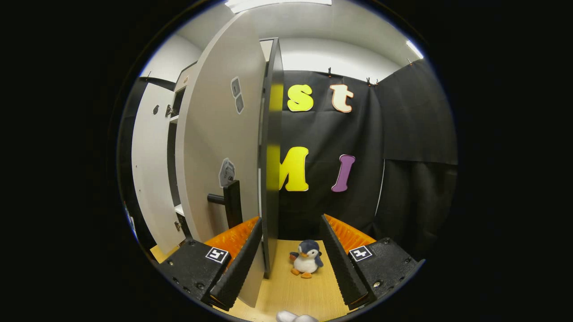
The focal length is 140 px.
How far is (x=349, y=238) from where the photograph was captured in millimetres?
93

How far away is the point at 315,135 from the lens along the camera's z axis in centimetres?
82.8

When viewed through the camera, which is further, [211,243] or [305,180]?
[305,180]

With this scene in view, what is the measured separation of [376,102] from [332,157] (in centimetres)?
68.6

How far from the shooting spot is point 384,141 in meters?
0.80

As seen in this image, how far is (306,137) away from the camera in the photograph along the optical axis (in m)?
0.83

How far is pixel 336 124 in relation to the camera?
808 millimetres

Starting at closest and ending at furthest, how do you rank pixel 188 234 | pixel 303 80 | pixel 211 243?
pixel 211 243 → pixel 188 234 → pixel 303 80

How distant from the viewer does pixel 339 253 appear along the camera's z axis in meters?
0.07

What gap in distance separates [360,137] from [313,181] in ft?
1.59

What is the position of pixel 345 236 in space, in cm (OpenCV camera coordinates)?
(5.2, 6.5, 9.7)

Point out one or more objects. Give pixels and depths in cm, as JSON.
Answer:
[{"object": "toy penguin", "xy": [306, 264], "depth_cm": 45.1}]

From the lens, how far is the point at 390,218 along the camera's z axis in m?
0.70

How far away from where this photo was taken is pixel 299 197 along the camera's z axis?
0.90m

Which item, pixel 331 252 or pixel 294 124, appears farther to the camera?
pixel 294 124

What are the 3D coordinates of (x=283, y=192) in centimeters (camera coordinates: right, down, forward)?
(-2.4, 15.3, 89.6)

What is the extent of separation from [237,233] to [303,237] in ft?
3.35

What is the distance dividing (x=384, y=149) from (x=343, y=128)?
1.285 feet
